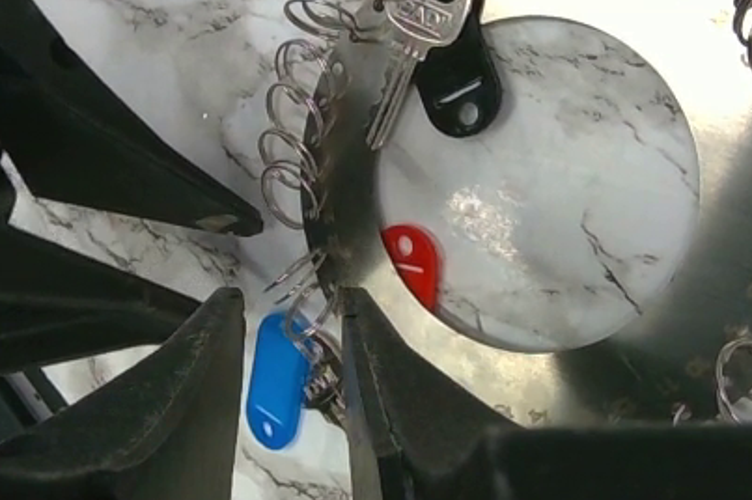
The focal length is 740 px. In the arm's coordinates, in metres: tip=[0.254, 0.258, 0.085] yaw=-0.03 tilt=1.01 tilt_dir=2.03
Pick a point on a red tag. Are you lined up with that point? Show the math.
Red tag: pixel (413, 250)
Going straight down, the gripper lands at: (451, 269)
Gap right in the image: about -0.011 m
Gap up in the image: about 0.006 m
Image right, in the arm's axes = (cos(yaw), sin(yaw)) = (cos(-0.03), sin(-0.03)) = (1.000, -0.030)
Image up, in the arm's axes = (-sin(yaw), cos(yaw)) = (0.030, 1.000)
Move = gap right * image right + gap up * image up = -0.011 * (1.000, -0.030) + 0.006 * (0.030, 1.000) = (-0.011, 0.006) m
Goal = tip + move = (0.254, 0.258) + (-0.011, 0.006) = (0.243, 0.264) m
Length of the move = sqrt((-0.011)^2 + 0.006^2) = 0.013 m
Lined up (within 0.02 m)? 0.013 < 0.02, so yes
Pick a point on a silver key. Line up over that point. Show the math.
Silver key: pixel (424, 21)
Going straight down, the gripper lands at: (451, 269)
Gap right in the image: about -0.005 m
Gap up in the image: about 0.069 m
Image right, in the arm's axes = (cos(yaw), sin(yaw)) = (cos(-0.03), sin(-0.03)) = (1.000, -0.030)
Image up, in the arm's axes = (-sin(yaw), cos(yaw)) = (0.030, 1.000)
Move = gap right * image right + gap up * image up = -0.005 * (1.000, -0.030) + 0.069 * (0.030, 1.000) = (-0.003, 0.069) m
Goal = tip + move = (0.254, 0.258) + (-0.003, 0.069) = (0.251, 0.327) m
Length of the move = sqrt((-0.003)^2 + 0.069^2) = 0.069 m
Lined up to begin with (within 0.02 m)? 0.069 >= 0.02, so no
